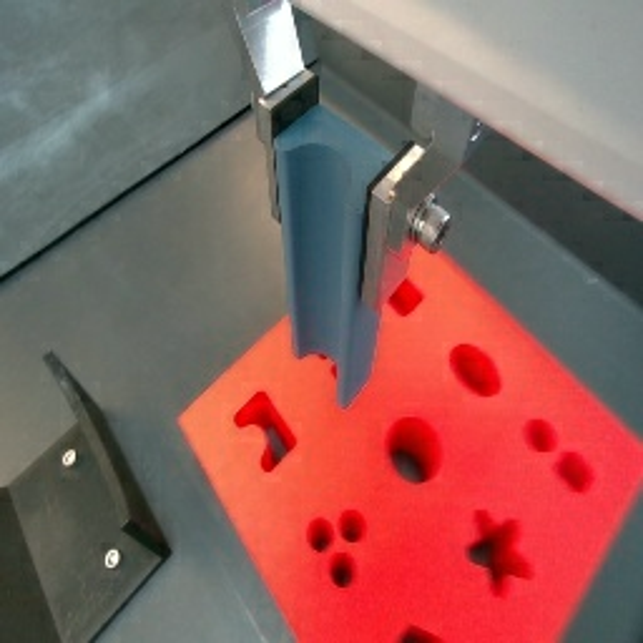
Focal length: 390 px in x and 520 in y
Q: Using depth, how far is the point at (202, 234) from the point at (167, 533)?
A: They're about 22.8 centimeters apart.
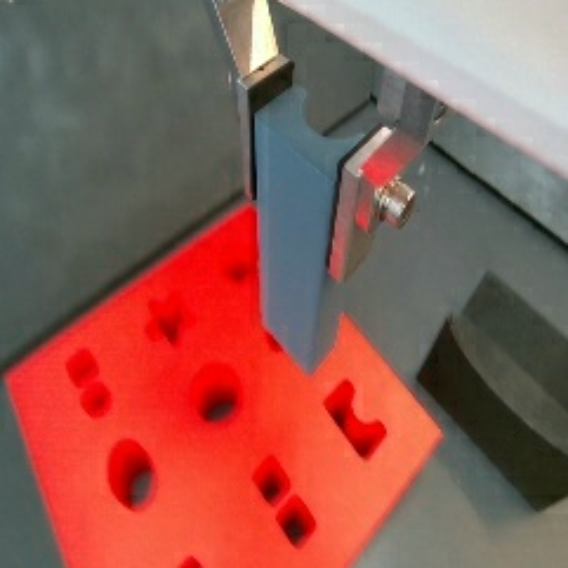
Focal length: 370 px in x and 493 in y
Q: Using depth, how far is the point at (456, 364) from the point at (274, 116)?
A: They're about 23.1 centimeters apart.
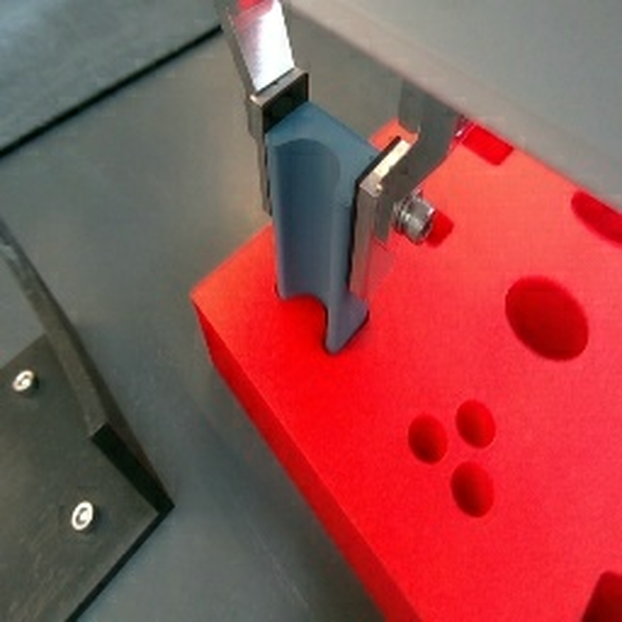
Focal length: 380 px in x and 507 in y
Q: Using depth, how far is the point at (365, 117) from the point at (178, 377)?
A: They're about 22.5 centimeters apart.
